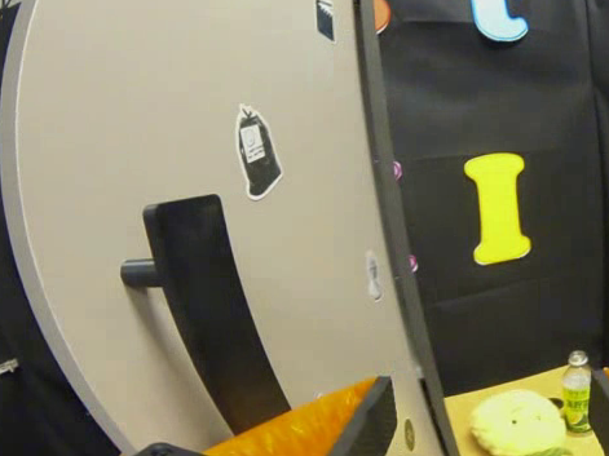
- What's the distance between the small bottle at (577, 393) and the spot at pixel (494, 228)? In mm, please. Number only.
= 521
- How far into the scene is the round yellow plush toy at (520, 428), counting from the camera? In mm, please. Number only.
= 555
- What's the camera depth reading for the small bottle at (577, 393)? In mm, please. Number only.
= 535
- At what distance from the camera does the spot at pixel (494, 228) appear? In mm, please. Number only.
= 942
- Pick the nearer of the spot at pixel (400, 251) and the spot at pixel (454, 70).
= spot at pixel (400, 251)
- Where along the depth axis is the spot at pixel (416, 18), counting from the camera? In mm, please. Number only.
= 878
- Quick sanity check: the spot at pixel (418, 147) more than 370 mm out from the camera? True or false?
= true
